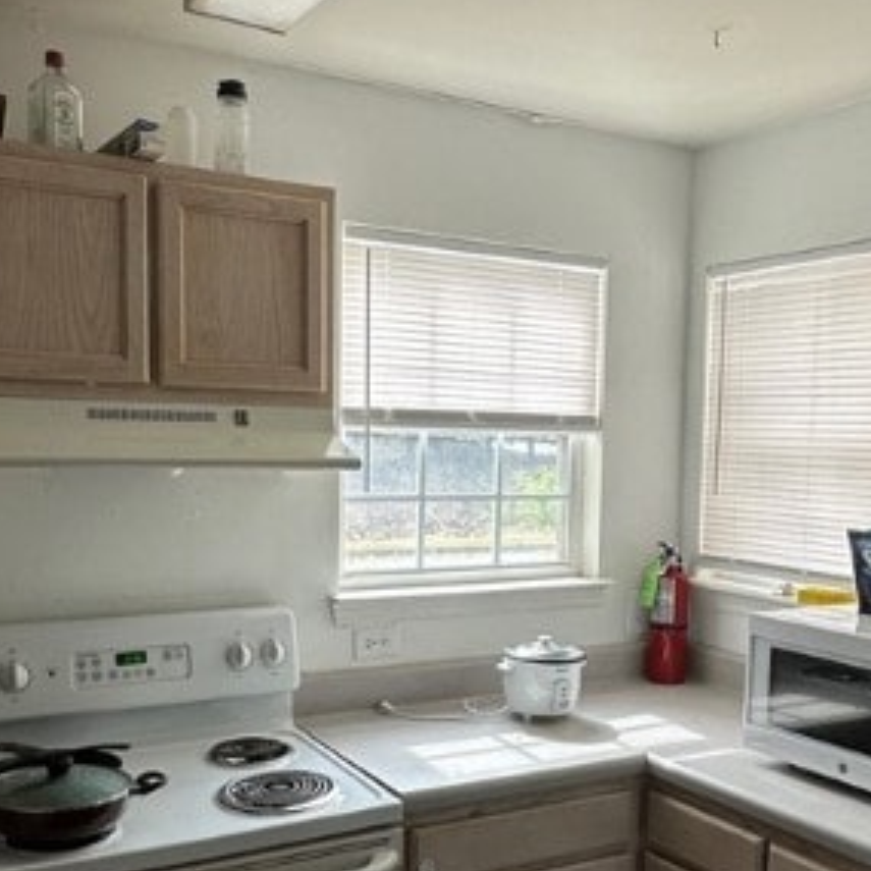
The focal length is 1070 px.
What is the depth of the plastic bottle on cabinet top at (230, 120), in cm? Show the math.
Opposite edges: (231, 78), (230, 174)
Real size ≈ 20.2 cm
Apparent size = √((231 - 230)² + (174 - 78)²) = 96 px
Distance = focal length × real size / apparent size = 1070 × 20.2 / 96 = 225.1 cm
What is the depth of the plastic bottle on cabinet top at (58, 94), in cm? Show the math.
Opposite edges: (55, 48), (55, 150)
Real size ≈ 19.4 cm
Apparent size = 150 - 48 = 102 px
Distance = focal length × real size / apparent size = 1070 × 19.4 / 102 = 203.5 cm
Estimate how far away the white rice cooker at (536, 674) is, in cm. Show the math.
Opposite edges: (497, 668), (584, 668)
Real size ≈ 21.2 cm
Apparent size = 584 - 497 = 87 px
Distance = focal length × real size / apparent size = 1070 × 21.2 / 87 = 260.7 cm
